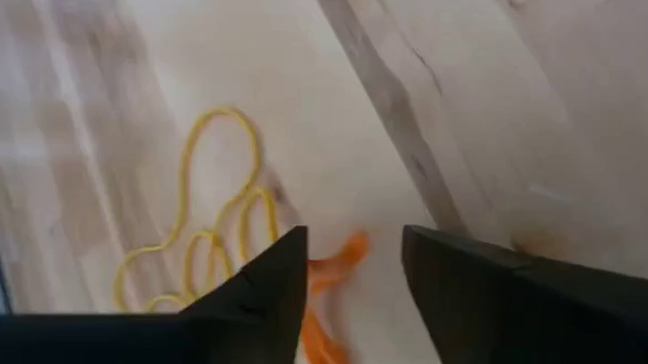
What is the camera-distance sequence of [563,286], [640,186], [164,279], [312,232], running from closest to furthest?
1. [563,286]
2. [640,186]
3. [312,232]
4. [164,279]

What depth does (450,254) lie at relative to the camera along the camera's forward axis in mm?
77

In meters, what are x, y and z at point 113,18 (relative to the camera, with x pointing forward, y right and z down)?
(0.190, -0.115, -0.089)

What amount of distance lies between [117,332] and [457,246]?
0.209ft

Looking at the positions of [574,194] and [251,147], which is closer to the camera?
[574,194]

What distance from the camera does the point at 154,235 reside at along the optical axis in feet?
0.602

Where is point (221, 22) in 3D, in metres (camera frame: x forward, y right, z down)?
(0.147, -0.043, -0.067)

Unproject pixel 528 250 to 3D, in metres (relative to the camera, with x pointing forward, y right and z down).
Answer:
(0.094, 0.054, 0.018)

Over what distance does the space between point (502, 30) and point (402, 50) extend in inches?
1.08

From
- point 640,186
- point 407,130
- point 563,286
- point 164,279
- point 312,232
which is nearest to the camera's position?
point 563,286

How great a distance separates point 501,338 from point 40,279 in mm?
324

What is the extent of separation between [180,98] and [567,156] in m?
0.152

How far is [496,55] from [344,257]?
76 mm

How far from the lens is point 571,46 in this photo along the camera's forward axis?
0.282 ft

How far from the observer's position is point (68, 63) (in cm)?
22.0

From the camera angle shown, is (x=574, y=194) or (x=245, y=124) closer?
(x=574, y=194)

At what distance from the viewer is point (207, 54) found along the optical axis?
0.503 feet

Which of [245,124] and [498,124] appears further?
[245,124]

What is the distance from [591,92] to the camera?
85 millimetres

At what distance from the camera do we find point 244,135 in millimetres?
145

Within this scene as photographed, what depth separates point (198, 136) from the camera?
0.160 m

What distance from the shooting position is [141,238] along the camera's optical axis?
0.625 feet

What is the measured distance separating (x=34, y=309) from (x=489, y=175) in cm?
34.1
